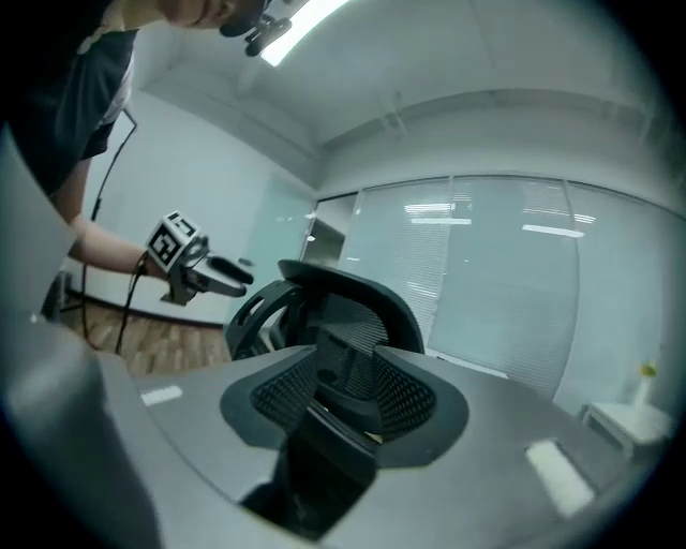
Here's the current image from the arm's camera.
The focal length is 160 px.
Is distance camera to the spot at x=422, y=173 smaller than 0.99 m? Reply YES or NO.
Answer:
NO
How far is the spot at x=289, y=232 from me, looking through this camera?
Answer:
2.33 m
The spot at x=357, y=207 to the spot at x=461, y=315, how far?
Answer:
1.60 m
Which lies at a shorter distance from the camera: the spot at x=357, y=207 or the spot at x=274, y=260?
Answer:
the spot at x=357, y=207
